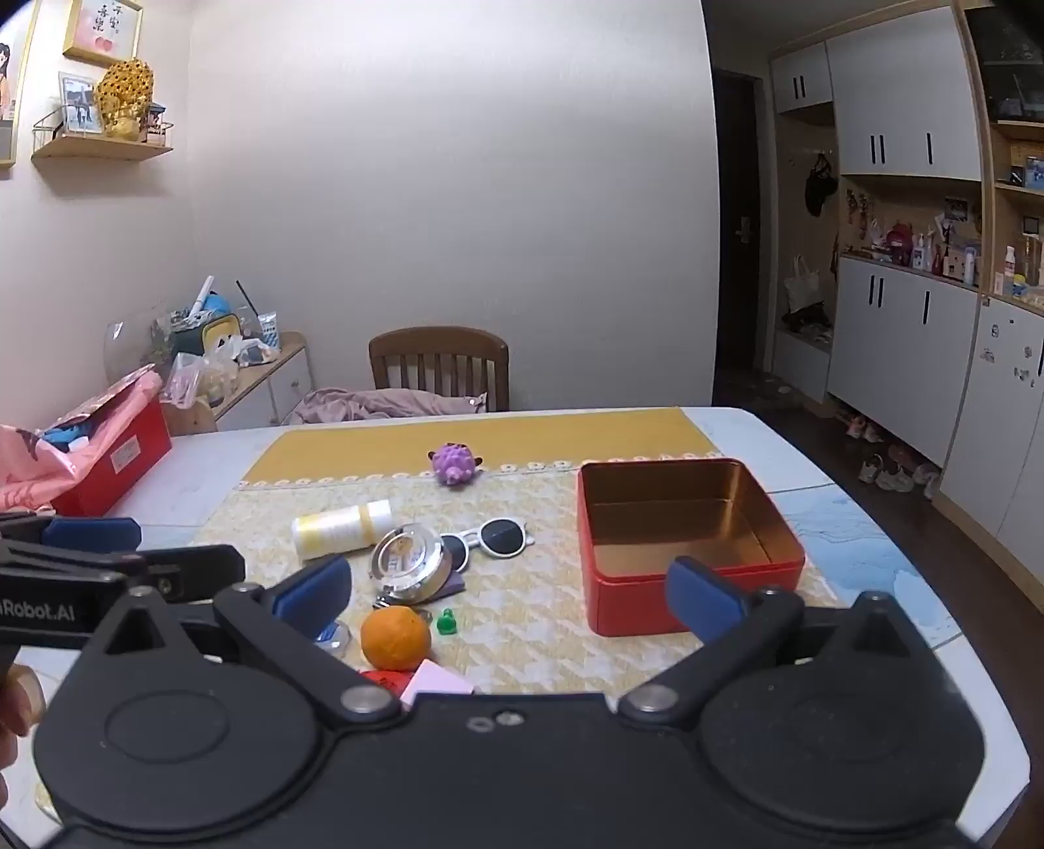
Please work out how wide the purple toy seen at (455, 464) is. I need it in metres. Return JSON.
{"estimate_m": 0.051}

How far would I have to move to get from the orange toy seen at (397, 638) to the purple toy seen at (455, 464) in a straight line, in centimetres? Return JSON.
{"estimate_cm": 28.3}

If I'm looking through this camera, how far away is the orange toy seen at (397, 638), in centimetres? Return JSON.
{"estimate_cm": 32.1}

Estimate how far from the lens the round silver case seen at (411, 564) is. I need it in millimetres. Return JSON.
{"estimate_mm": 411}

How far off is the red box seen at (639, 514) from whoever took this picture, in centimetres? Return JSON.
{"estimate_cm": 50.9}

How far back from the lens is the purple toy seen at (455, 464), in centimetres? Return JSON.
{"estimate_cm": 57.9}

